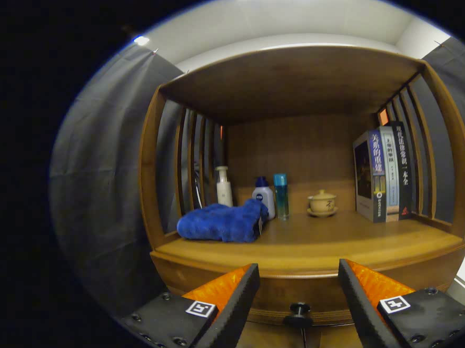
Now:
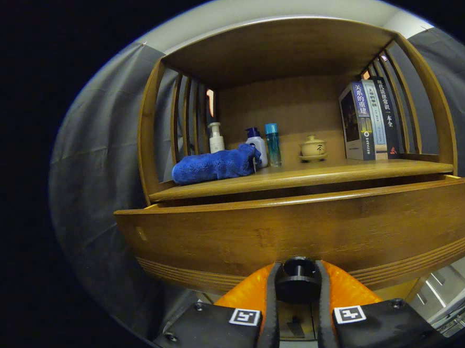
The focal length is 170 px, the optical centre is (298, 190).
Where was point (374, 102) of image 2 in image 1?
[391, 156]
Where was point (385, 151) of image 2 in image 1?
[396, 212]
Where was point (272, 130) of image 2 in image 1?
[281, 181]
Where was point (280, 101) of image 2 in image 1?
[291, 144]
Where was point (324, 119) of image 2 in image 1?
[336, 166]
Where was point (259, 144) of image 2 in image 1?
[267, 195]
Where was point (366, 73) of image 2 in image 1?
[383, 112]
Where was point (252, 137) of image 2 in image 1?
[260, 188]
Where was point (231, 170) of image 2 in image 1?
[236, 237]
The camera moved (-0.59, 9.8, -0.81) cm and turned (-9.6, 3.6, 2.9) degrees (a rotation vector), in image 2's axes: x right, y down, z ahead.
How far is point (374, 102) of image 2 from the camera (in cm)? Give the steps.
Match in image 1: (391, 156)
Lens distortion: too large to triangulate
Depth by eye ≈ 33.3 cm
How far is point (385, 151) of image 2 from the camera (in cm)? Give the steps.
Match in image 1: (396, 212)
Lens distortion: too large to triangulate
Depth by eye ≈ 36.3 cm
